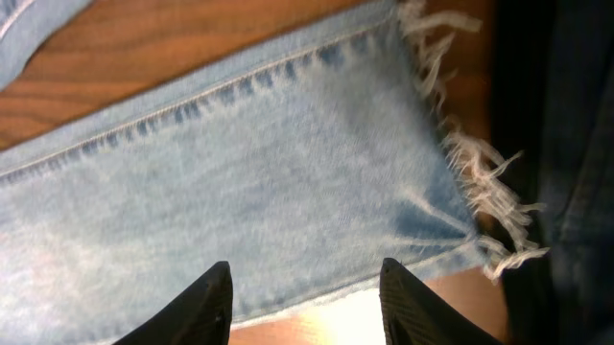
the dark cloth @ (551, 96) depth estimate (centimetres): 11
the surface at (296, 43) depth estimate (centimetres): 15
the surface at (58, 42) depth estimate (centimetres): 19
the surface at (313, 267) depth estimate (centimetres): 17
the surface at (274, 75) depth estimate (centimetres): 15
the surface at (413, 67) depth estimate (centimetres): 13
